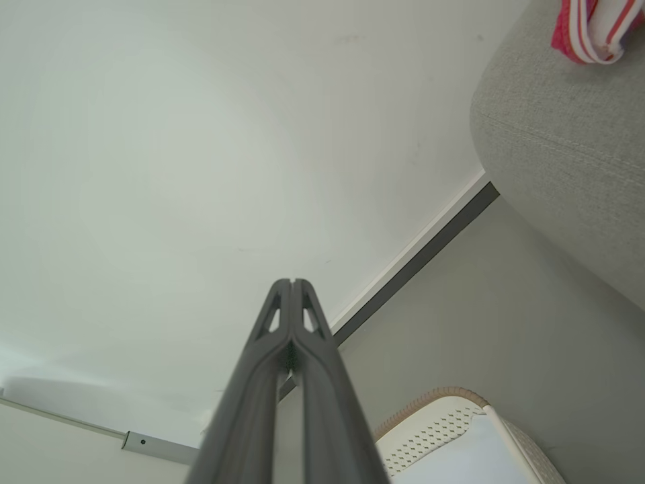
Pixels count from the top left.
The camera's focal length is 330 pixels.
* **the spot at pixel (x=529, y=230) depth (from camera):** 61.0 centimeters
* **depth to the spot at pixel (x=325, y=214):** 67.5 centimeters
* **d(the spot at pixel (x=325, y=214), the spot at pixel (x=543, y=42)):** 44.3 centimeters
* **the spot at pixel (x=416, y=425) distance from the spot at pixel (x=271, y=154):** 49.6 centimeters
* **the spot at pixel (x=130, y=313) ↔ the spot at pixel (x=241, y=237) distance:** 35.5 centimeters
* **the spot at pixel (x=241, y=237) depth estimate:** 67.9 centimeters
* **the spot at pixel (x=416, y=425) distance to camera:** 44.1 centimeters
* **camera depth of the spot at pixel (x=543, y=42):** 28.2 centimeters
